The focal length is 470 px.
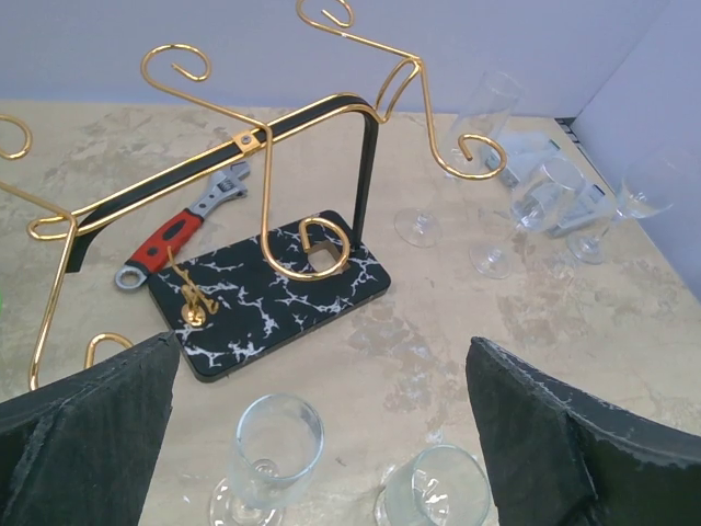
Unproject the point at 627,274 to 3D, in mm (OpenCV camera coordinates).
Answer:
(451, 19, 765)

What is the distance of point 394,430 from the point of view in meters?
0.504

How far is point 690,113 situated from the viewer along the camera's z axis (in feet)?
2.707

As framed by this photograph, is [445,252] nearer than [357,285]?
No

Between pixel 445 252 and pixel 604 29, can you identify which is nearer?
pixel 445 252

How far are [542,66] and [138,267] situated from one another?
2.621ft

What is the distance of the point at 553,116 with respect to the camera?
3.350ft

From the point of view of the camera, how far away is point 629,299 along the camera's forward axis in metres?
0.729

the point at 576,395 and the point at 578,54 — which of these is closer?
the point at 576,395

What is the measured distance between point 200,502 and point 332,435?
0.138 meters

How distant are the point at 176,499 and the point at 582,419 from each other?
0.423 meters

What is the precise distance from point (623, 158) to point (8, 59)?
105.5 cm

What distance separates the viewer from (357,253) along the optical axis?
0.609 meters

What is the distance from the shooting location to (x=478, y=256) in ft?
2.277

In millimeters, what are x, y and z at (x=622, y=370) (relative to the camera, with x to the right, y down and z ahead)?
(372, 147, 639)

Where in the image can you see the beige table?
[490, 330]

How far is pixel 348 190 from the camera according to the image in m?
0.707

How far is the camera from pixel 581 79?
3.104 ft
